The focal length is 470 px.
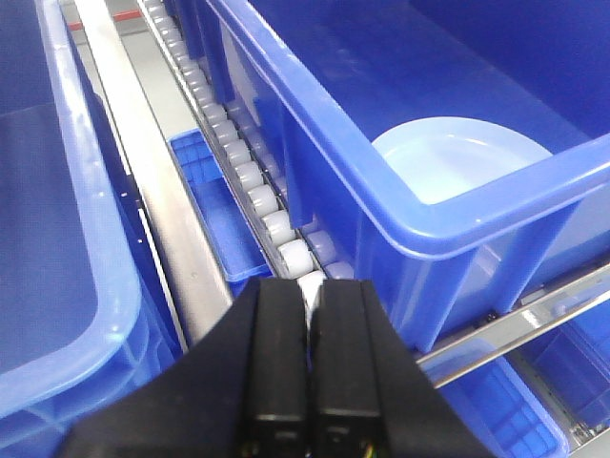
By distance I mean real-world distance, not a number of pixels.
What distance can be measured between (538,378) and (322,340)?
907mm

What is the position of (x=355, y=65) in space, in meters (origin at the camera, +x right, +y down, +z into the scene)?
(0.076, -0.174, 0.575)

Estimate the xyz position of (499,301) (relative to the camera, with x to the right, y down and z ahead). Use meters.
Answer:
(0.139, 0.064, 0.321)

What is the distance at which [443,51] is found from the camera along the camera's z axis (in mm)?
585

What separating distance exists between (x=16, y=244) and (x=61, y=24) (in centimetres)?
18.8

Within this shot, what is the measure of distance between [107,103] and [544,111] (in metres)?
0.445

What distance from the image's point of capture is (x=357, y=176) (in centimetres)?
20.5

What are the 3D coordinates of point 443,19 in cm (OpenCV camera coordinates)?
(19.4, -24.4, 61.3)

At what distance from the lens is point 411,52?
58.8 centimetres

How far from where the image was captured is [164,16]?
2.185 feet

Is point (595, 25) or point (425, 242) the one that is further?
point (595, 25)

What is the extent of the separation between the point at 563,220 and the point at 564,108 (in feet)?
0.983

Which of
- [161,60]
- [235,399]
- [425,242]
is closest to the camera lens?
[235,399]

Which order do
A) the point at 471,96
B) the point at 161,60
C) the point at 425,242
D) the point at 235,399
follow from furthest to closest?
1. the point at 161,60
2. the point at 471,96
3. the point at 425,242
4. the point at 235,399

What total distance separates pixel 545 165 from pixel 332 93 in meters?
0.358

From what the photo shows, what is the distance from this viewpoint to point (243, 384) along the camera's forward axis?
78 mm

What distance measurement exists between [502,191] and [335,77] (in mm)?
393

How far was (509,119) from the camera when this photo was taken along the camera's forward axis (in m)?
0.495

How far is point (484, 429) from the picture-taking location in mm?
777

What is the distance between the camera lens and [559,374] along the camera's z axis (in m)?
0.804

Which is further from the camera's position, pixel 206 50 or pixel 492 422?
pixel 492 422

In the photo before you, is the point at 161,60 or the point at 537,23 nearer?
the point at 537,23

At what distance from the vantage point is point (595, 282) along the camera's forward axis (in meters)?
0.368
